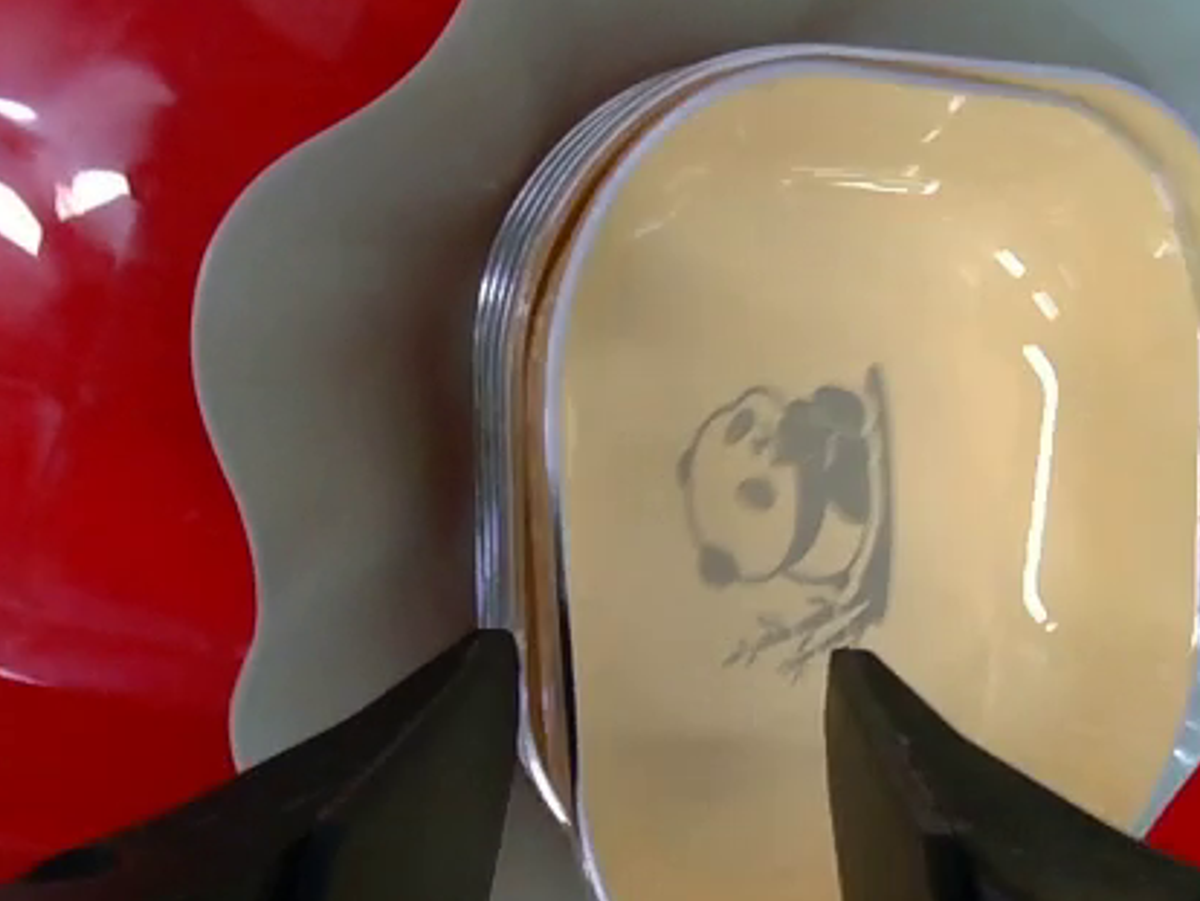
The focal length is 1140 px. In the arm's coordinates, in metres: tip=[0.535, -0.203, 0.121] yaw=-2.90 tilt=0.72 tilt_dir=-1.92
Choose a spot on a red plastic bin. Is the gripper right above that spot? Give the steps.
Red plastic bin: at (30, 10)
Where the gripper would land: (475, 488)
Gap right in the image ≈ -0.066 m
Gap up in the image ≈ 0.086 m
Image right, in the arm's axes = (cos(yaw), sin(yaw)) = (cos(-2.90), sin(-2.90)) = (-0.971, -0.239)
Image up, in the arm's axes = (-sin(yaw), cos(yaw)) = (0.239, -0.971)
Move = gap right · image right + gap up · image up = -0.066 · (-0.971, -0.239) + 0.086 · (0.239, -0.971) = (0.085, -0.068) m
Target = tip + move = (0.535, -0.203) + (0.085, -0.068) = (0.620, -0.271) m
Distance to move = √(0.085² + (-0.068)²) = 0.109 m
Lined up (within 0.02 m)? 0.109 ≥ 0.02, so no
